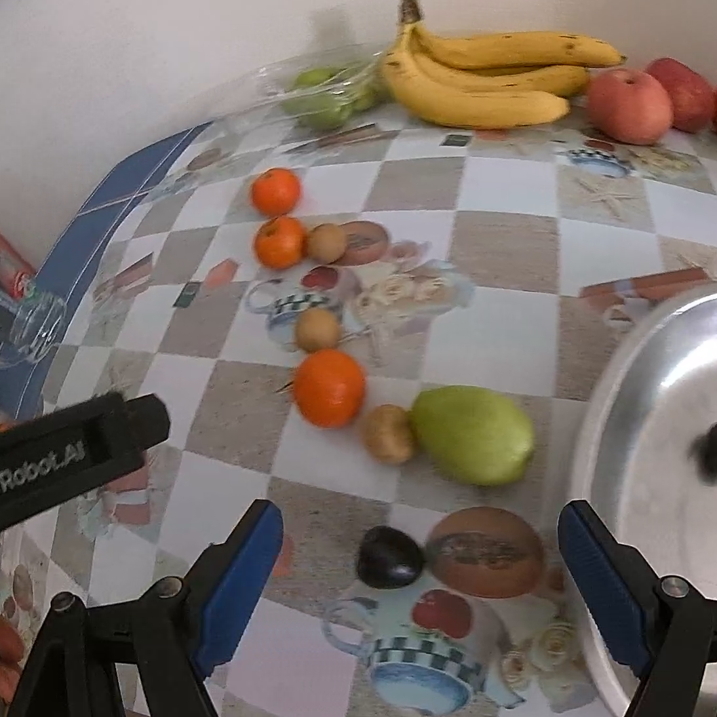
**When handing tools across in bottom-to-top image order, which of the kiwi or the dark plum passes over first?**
the dark plum

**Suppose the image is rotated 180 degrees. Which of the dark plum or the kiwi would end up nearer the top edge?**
the dark plum

